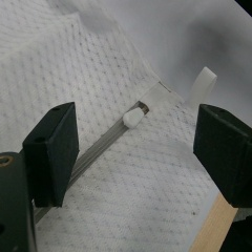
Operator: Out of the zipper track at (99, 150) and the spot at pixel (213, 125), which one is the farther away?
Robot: the zipper track at (99, 150)
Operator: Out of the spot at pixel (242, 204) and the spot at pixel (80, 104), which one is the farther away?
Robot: the spot at pixel (80, 104)
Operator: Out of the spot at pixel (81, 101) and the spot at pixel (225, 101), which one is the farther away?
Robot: the spot at pixel (225, 101)
